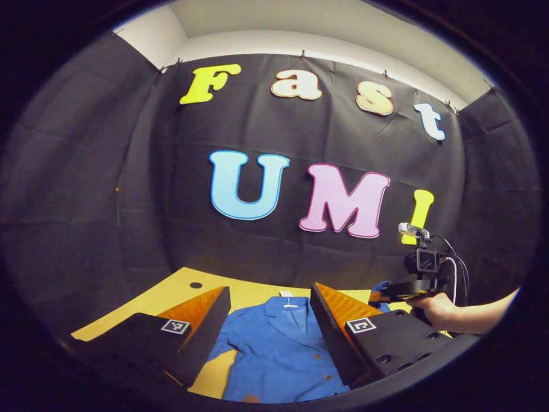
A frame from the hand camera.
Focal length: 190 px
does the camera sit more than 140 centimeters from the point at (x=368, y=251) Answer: No
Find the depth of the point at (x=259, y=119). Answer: Roughly 68.8 centimeters
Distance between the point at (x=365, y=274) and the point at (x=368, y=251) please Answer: Roughly 13.7 centimeters
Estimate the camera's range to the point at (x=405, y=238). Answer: Roughly 67.2 centimeters
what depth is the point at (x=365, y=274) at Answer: Roughly 72.0 centimeters
